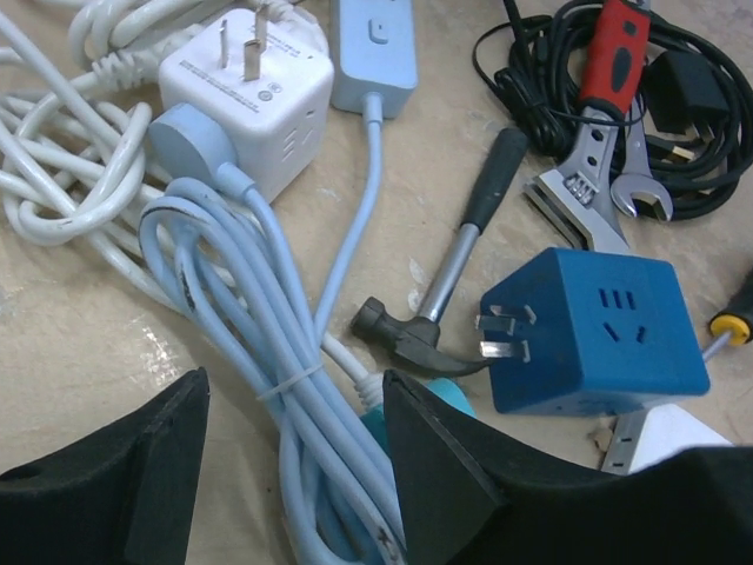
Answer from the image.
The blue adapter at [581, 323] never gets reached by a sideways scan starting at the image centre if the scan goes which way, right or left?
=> left
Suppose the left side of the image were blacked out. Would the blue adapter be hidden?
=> no
